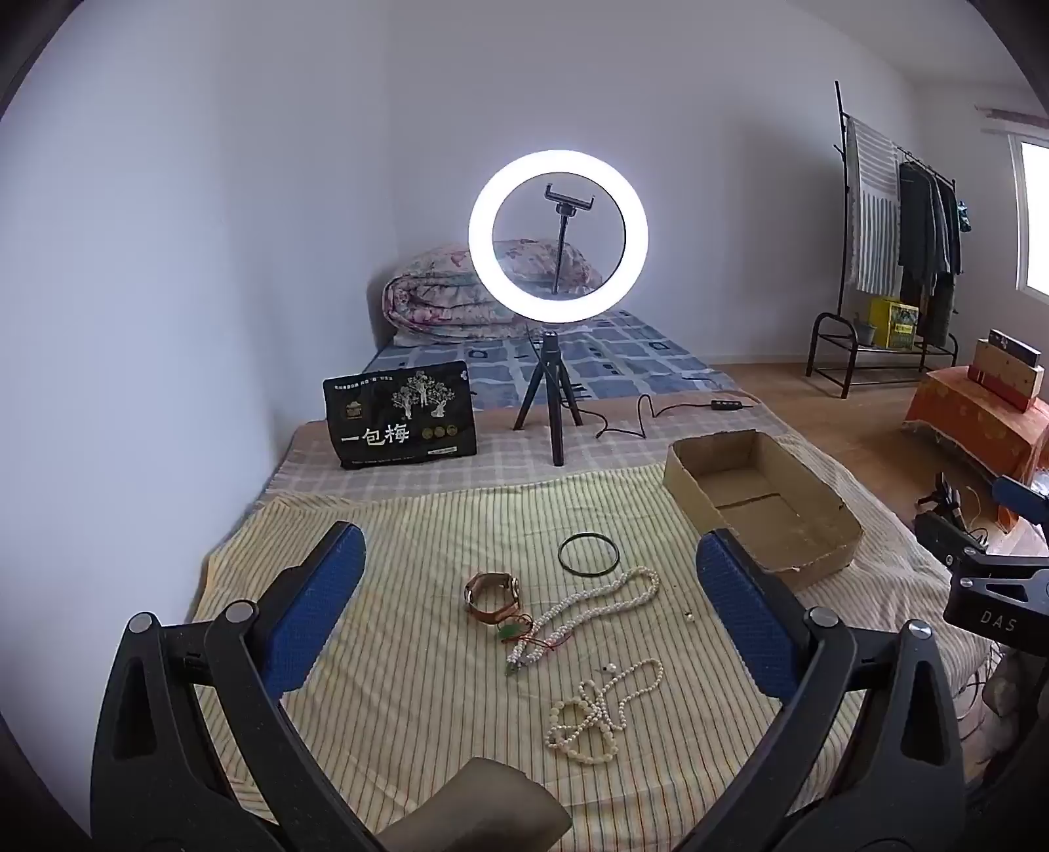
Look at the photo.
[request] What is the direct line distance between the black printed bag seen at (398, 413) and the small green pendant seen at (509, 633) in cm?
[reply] 38.4
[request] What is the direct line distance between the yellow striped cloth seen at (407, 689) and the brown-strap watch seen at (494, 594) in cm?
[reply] 14.0
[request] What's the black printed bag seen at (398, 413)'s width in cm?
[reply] 14.8
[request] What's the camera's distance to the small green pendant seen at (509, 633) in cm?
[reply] 34.3
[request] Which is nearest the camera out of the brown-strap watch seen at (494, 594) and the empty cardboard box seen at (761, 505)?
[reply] brown-strap watch
